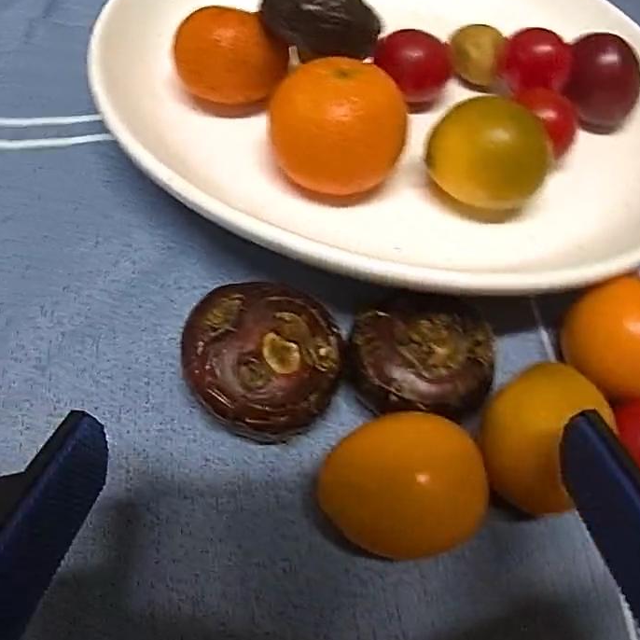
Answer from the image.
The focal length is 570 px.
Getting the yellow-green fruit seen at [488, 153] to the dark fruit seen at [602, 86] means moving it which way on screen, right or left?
right
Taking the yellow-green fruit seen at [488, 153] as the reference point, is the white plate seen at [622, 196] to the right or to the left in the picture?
right
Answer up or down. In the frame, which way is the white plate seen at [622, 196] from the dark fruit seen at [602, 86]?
down
